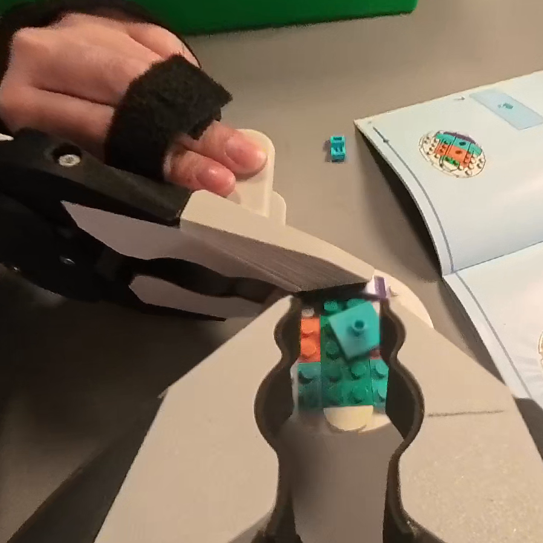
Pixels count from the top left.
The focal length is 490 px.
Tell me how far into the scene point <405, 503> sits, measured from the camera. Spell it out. Sixty-seven millimetres
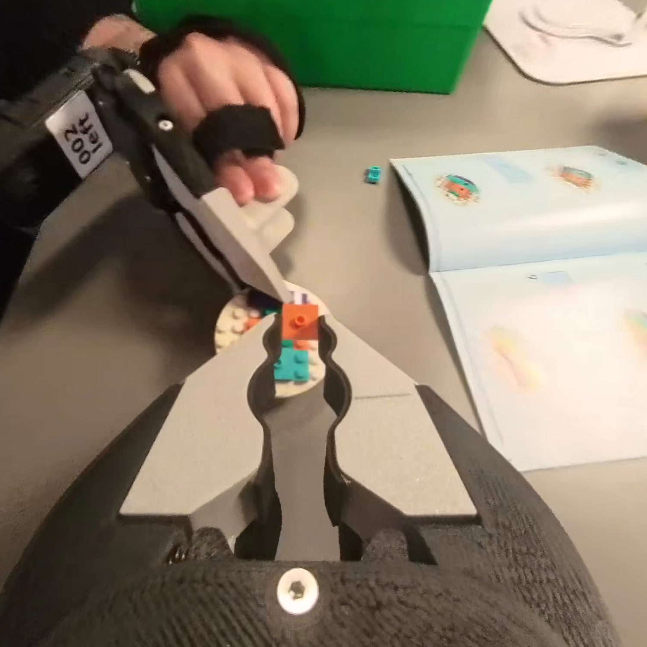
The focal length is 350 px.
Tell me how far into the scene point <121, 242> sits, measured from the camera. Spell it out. Two hundred forty-three millimetres
